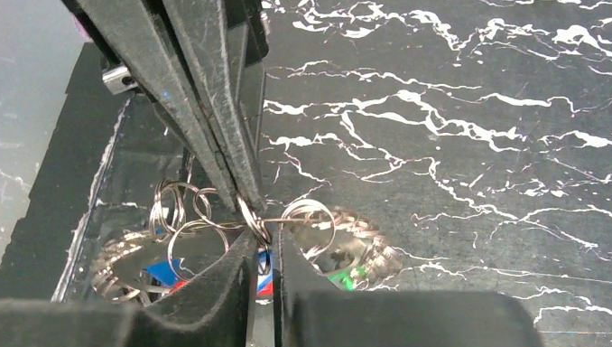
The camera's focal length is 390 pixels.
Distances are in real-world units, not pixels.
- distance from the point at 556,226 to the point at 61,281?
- 383 mm
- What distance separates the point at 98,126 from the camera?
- 337 mm
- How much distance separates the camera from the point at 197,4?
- 122 mm
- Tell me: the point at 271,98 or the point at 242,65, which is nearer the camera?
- the point at 242,65
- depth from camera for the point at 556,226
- 316 mm
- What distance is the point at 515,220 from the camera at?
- 317 mm
